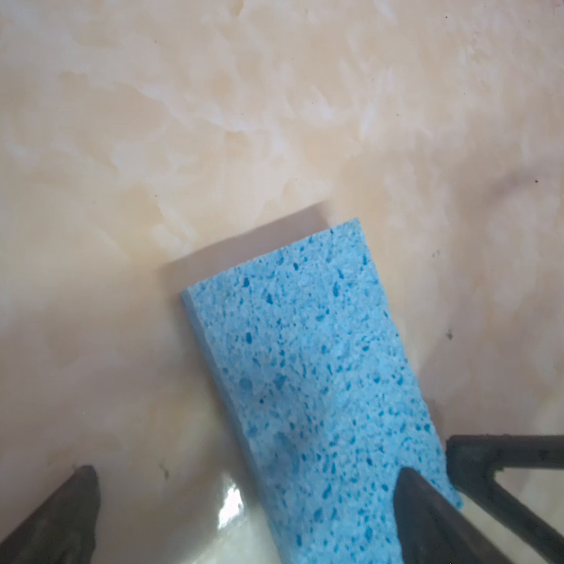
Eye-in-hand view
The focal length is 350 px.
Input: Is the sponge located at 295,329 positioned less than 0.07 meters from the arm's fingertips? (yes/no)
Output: Yes
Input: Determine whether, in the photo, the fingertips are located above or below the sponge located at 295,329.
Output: Below
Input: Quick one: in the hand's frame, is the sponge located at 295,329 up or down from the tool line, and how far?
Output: Up 0.023 meters
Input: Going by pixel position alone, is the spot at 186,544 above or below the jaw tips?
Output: Below
